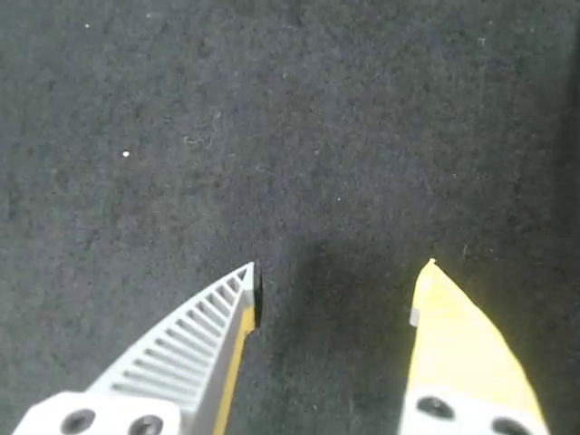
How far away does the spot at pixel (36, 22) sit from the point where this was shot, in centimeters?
Relative to the camera, the spot at pixel (36, 22) sits at a depth of 15.6 centimeters.

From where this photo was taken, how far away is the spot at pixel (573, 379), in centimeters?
The spot at pixel (573, 379) lies at roughly 13.9 centimeters from the camera.

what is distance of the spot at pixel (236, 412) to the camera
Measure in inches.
The camera sees the spot at pixel (236, 412) at a depth of 5.7 inches.

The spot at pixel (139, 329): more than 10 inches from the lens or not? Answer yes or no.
no

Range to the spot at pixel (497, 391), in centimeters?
The spot at pixel (497, 391) has a depth from the camera of 7.6 centimeters.

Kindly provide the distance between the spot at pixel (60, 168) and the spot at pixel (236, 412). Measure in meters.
The Euclidean distance from the spot at pixel (60, 168) to the spot at pixel (236, 412) measures 0.109 meters.

